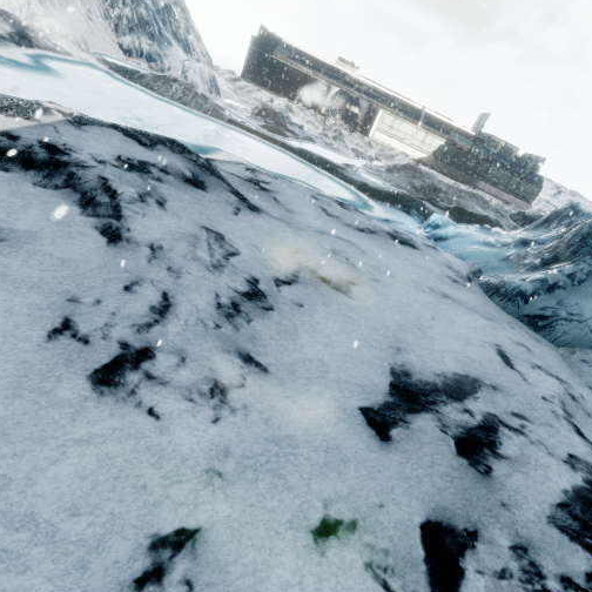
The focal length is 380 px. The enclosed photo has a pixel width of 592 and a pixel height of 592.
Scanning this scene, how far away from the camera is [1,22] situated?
50.0 ft

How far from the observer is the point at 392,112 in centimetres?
3871

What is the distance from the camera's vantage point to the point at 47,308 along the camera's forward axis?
3764 mm

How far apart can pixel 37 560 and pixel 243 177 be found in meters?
10.3

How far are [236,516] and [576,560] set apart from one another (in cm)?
293

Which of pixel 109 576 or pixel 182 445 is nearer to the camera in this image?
pixel 109 576

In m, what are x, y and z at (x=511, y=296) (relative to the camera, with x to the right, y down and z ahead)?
(5.83, 0.05, 10.15)

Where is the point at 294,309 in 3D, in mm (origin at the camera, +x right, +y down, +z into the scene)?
(-27, 218, 5617)

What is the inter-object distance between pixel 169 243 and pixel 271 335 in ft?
6.68

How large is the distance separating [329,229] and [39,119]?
21.0 ft

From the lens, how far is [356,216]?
1173 centimetres

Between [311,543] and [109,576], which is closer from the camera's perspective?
[109,576]

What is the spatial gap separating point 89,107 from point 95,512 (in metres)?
14.0

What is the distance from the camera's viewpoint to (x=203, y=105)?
62.1ft

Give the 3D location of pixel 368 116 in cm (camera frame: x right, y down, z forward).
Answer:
(721, -1772, 3892)

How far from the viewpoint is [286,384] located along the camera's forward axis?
161 inches

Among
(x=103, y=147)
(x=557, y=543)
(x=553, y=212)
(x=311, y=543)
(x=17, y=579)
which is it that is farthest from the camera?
(x=553, y=212)

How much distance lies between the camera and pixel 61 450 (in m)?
2.58

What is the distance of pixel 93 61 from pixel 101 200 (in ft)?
57.2

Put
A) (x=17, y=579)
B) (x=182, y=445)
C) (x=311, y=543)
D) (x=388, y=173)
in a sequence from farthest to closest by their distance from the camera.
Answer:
(x=388, y=173) > (x=182, y=445) > (x=311, y=543) > (x=17, y=579)

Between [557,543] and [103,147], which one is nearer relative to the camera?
[557,543]

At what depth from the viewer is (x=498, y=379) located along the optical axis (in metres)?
6.00

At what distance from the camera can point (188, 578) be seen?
213 centimetres
